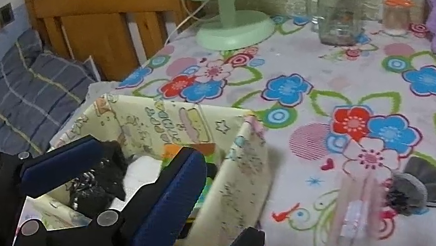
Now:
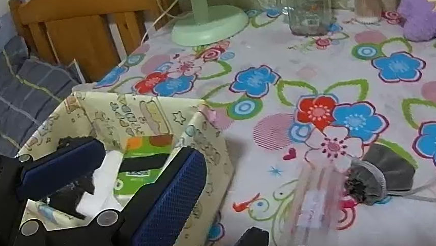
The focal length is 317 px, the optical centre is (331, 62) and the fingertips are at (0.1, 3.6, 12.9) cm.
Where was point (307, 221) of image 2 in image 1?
[352, 231]
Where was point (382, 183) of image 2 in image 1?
[424, 195]
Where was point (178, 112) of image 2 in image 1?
[222, 121]
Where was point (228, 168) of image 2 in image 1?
[267, 178]
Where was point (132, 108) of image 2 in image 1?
[170, 114]
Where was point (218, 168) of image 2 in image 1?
[260, 178]
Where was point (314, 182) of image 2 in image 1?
[357, 193]
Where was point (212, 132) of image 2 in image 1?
[258, 142]
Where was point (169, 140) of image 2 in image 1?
[212, 149]
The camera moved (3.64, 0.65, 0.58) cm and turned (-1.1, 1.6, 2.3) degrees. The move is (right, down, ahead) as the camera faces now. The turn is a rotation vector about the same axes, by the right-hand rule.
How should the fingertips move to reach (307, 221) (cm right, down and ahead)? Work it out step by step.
Same point in image 1: (352, 231)
Lens distortion: too large to triangulate
Estimated depth ≈ 24.1 cm
Right of the camera ≈ -2.0 cm
Down from the camera ≈ 13.3 cm
Offset = (right, down, depth) - fingertips = (-2.0, 13.3, 24.1) - (0.1, 3.6, 12.9) = (-2.1, 9.7, 11.2) cm
Would the fingertips close on that exact spot? no
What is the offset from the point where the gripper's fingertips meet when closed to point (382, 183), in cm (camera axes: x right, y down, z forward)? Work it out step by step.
Same point in image 1: (424, 195)
Lens distortion: too large to triangulate
Estimated depth ≈ 25.9 cm
Right of the camera ≈ 4.4 cm
Down from the camera ≈ 10.5 cm
Offset = (right, down, depth) - fingertips = (4.4, 10.5, 25.9) - (0.1, 3.6, 12.9) = (4.3, 6.9, 13.0) cm
Would the fingertips close on that exact spot? no
